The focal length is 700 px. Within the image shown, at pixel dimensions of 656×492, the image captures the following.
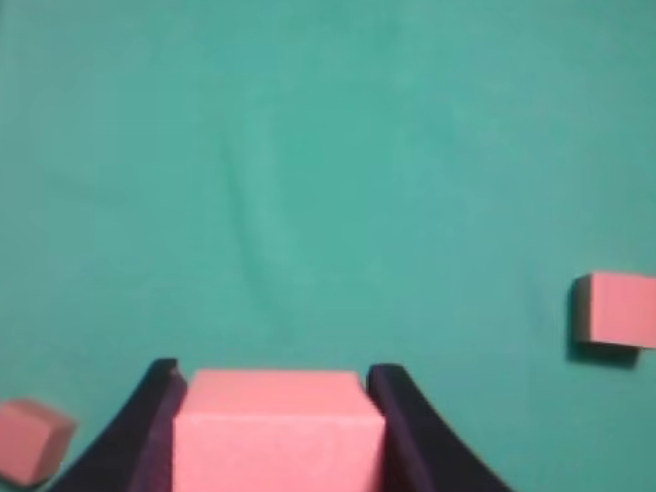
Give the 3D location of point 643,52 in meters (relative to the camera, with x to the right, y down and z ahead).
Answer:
(0.154, -0.095, 0.353)

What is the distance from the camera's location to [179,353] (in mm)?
359

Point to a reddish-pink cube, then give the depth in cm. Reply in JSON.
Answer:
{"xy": [273, 476], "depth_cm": 9.6}

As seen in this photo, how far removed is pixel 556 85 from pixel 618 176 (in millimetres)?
54

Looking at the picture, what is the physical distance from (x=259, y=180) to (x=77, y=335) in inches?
4.93

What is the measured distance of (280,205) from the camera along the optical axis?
362 millimetres

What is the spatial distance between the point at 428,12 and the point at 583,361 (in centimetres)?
18.9

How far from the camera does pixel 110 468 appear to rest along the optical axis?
8.4cm

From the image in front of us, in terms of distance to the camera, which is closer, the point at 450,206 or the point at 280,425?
the point at 280,425

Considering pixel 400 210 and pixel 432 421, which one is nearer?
pixel 432 421

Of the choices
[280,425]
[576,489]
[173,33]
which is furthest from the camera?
[173,33]

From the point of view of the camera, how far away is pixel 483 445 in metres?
0.341

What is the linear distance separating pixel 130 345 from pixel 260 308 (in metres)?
0.071

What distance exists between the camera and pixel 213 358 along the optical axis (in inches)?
14.08

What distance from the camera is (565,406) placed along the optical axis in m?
0.339

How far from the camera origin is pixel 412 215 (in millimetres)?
355

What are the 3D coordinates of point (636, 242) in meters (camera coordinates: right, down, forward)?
(0.145, -0.002, 0.343)

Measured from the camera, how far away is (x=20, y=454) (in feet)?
1.101
